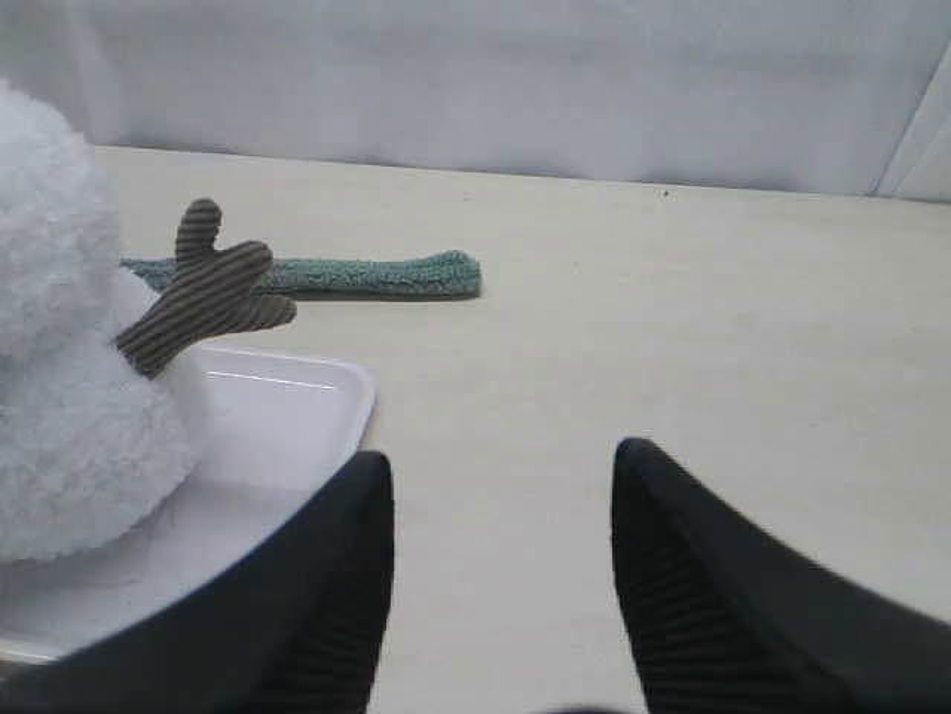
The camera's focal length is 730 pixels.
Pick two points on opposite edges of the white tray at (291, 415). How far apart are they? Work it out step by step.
Actual size ≈ 20.5 cm
Edges: (33, 662), (315, 360)
Size in the image = √((315 − 33)² + (662 − 360)²) = 413 px
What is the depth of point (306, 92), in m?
0.680
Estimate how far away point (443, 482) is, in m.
0.383
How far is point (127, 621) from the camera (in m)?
0.306
